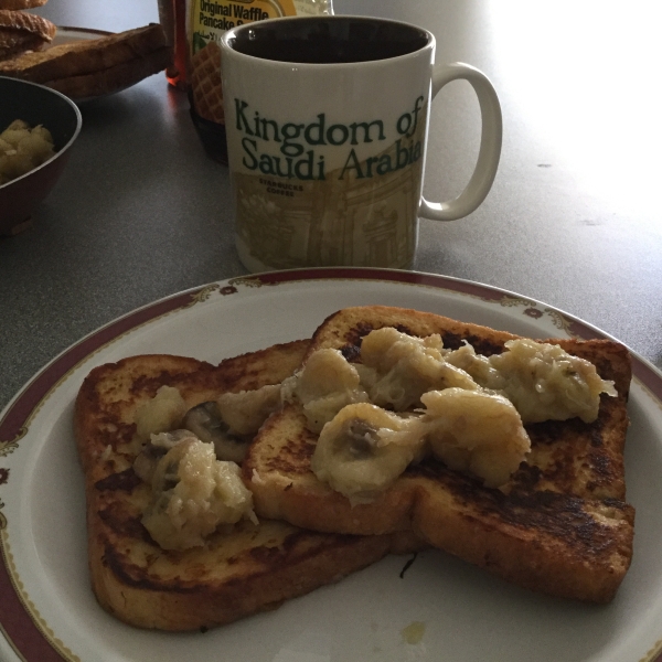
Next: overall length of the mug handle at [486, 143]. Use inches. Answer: 2.5 inches
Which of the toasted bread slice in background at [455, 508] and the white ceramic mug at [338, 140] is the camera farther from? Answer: The white ceramic mug
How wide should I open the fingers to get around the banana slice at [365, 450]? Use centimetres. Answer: 2.8 centimetres
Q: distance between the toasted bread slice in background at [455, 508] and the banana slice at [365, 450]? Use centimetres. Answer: 3.2 centimetres
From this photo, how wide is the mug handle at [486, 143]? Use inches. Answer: 1.4 inches
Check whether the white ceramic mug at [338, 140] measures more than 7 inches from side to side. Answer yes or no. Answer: No
